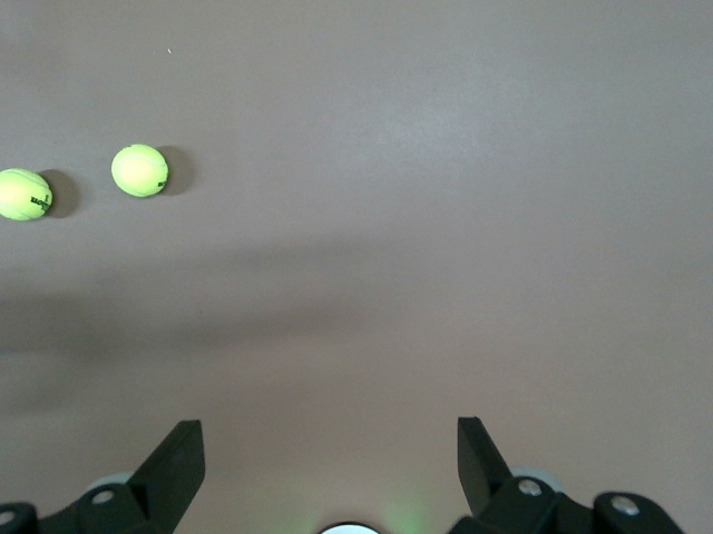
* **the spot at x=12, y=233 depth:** 62.4 centimetres
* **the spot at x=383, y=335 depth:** 65.6 centimetres
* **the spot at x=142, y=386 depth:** 67.4 centimetres
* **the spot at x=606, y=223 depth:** 62.0 centimetres
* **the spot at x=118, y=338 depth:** 65.7 centimetres
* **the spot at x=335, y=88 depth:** 58.4 centimetres
